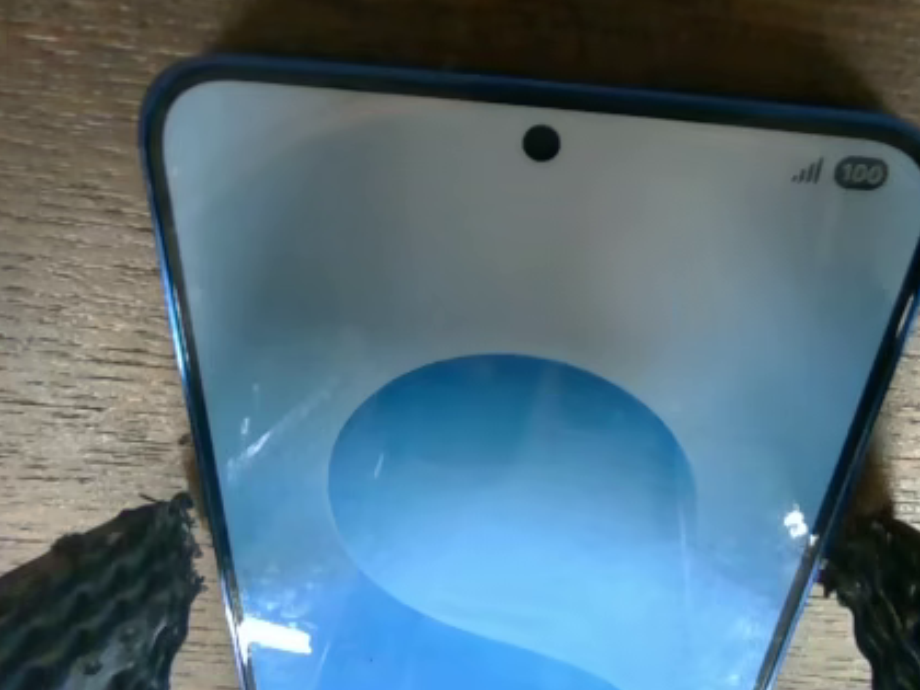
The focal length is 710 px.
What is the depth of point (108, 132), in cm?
7.5
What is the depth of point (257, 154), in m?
0.067
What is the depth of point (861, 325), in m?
0.073
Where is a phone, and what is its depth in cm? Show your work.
Pixel: (544, 294)
Opposite edges: (182, 374), (890, 374)
Size in pixels = 890 − 182 = 708 px
Real size ≈ 7.8 cm
Depth = focal length × real size ÷ size in pixels = 710 × 7.8 ÷ 708 = 7.8 cm
